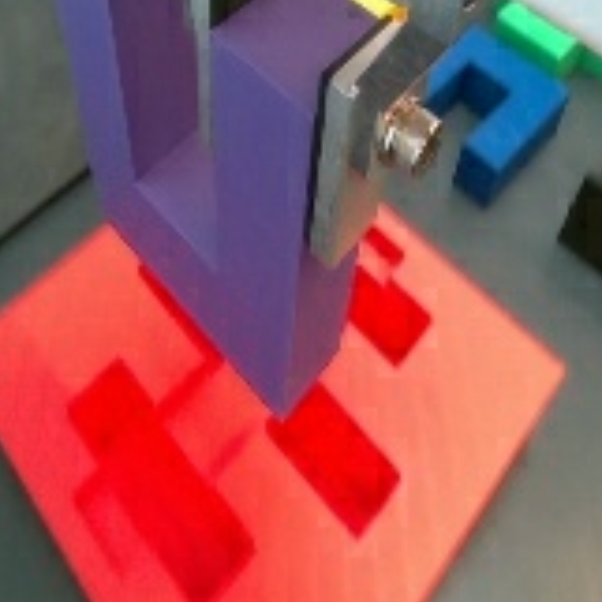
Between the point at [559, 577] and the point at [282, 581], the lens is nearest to the point at [282, 581].
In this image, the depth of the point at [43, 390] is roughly two hundred eighty-eight millimetres.
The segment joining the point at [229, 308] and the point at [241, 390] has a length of one hundred thirty-five millimetres.
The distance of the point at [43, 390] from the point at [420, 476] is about one hundred ninety millimetres.
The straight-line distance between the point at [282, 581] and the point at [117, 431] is ninety-six millimetres.
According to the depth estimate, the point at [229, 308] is one hundred seventy-nine millimetres from the camera.
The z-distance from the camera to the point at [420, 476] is two hundred eighty-four millimetres.
